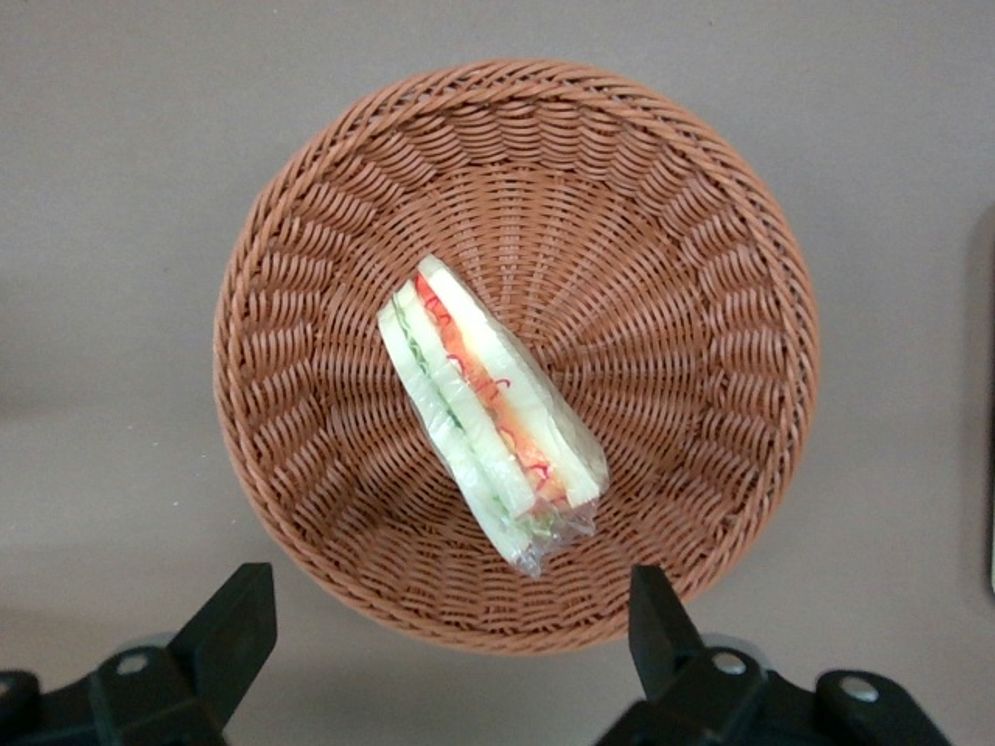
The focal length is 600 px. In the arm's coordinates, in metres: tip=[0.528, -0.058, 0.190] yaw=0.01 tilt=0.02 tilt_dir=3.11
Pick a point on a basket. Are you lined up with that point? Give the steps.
Basket: at (686, 278)
Going straight down, the gripper lands at: (473, 481)
Offset right in the image ≈ 0.109 m
Offset up in the image ≈ 0.079 m
Image right, in the arm's axes = (cos(yaw), sin(yaw)) = (cos(0.01), sin(0.01)) = (1.000, 0.010)
Image up, in the arm's axes = (-sin(yaw), cos(yaw)) = (-0.010, 1.000)
Move = offset right × image right + offset up × image up = 0.109 × (1.000, 0.010) + 0.079 × (-0.010, 1.000) = (0.108, 0.080) m
Goal = tip + move = (0.528, -0.058) + (0.108, 0.080) = (0.636, 0.022) m
Distance to move = √(0.108² + 0.080²) = 0.134 m
Lined up (within 0.02 m)? 0.134 ≥ 0.02, so no
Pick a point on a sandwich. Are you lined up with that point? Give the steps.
Sandwich: at (490, 414)
Going straight down, the gripper lands at: (473, 481)
Offset right in the image ≈ 0.006 m
Offset up in the image ≈ 0.025 m
Image right, in the arm's axes = (cos(yaw), sin(yaw)) = (cos(0.01), sin(0.01)) = (1.000, 0.010)
Image up, in the arm's axes = (-sin(yaw), cos(yaw)) = (-0.010, 1.000)
Move = offset right × image right + offset up × image up = 0.006 × (1.000, 0.010) + 0.025 × (-0.010, 1.000) = (0.006, 0.025) m
Goal = tip + move = (0.528, -0.058) + (0.006, 0.025) = (0.534, -0.033) m
Distance to move = √(0.006² + 0.025²) = 0.026 m
Lined up (within 0.02 m)? 0.026 ≥ 0.02, so no
